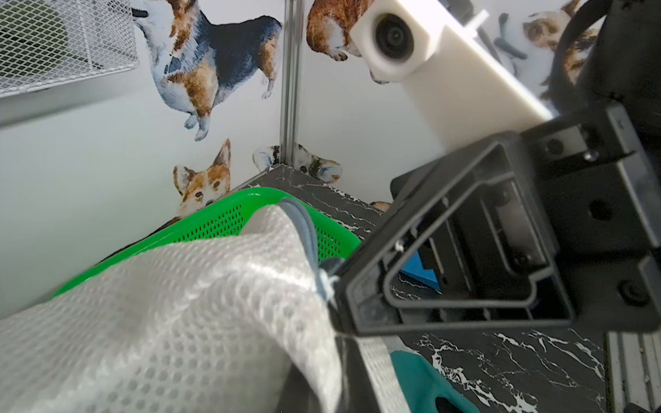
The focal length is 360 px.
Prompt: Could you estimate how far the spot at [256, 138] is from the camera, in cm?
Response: ~83.4cm

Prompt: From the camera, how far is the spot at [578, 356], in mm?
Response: ~572mm

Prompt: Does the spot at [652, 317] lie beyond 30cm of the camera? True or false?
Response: False

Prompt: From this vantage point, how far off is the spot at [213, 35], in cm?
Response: ~61.8cm

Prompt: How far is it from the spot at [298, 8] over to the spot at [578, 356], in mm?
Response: ~781mm

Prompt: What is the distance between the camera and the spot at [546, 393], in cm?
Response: ~52.2cm

